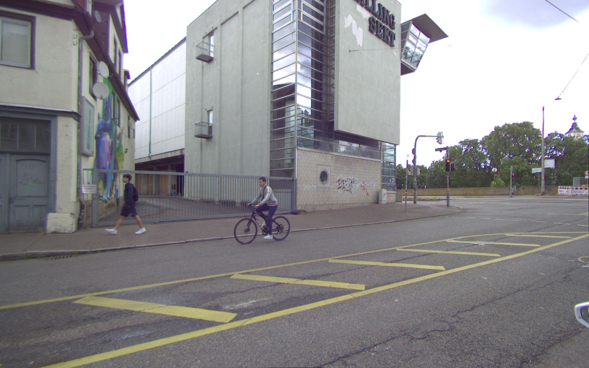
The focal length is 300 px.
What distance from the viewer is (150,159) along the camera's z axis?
40.4 metres

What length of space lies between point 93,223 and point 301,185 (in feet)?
34.6

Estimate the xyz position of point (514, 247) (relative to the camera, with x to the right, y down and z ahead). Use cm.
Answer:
(515, 140, 716)

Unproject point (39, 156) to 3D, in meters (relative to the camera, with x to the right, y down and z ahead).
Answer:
(-7.95, -0.89, 9.33)

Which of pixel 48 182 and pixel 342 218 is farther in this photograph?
pixel 342 218

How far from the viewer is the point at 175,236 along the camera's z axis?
9.10 metres

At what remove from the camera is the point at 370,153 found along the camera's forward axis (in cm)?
2352

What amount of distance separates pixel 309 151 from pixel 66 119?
474 inches

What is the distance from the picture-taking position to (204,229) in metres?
10.4

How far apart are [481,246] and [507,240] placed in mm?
1450

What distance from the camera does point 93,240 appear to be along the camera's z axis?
8.26 metres

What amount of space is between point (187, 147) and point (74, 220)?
709 inches

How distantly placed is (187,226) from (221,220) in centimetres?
169

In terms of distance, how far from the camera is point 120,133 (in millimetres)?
18541

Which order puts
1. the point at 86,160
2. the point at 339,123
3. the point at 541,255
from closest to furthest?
the point at 541,255 → the point at 86,160 → the point at 339,123

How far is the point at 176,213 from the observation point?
584 inches

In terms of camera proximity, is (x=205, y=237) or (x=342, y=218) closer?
(x=205, y=237)

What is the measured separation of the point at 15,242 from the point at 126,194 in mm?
2822

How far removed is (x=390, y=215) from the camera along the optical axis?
15.2 metres

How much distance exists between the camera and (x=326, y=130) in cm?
1964

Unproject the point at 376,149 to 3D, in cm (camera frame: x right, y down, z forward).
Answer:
(630, -280, 2394)

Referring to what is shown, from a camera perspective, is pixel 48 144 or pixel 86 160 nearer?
pixel 48 144

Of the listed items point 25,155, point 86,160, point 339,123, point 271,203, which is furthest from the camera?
point 339,123
